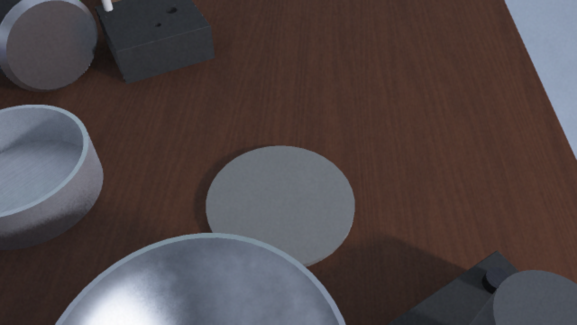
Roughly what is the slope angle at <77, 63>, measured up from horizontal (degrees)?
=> 90
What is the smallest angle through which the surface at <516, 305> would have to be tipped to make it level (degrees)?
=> 0
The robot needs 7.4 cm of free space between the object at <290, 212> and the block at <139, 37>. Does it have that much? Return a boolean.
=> True
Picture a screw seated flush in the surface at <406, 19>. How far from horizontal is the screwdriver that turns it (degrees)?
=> 90
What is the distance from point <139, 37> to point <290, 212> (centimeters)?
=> 18.2
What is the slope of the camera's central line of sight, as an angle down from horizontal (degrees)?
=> 49
